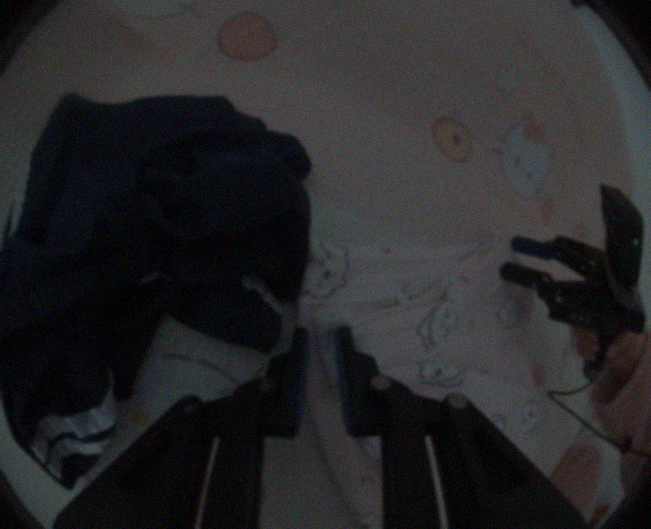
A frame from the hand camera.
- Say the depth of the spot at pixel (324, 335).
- 12 centimeters
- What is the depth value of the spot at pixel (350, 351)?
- 9 centimeters
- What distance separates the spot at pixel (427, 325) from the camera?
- 14 centimeters
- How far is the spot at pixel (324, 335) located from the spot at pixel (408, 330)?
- 5 centimeters
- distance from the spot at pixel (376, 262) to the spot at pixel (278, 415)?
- 10 centimeters
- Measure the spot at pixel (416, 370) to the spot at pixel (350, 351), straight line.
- 7 centimeters
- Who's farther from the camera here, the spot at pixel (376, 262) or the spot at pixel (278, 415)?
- The spot at pixel (376, 262)
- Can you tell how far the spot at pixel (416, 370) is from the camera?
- 13 centimeters
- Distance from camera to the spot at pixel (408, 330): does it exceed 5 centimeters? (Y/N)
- Y
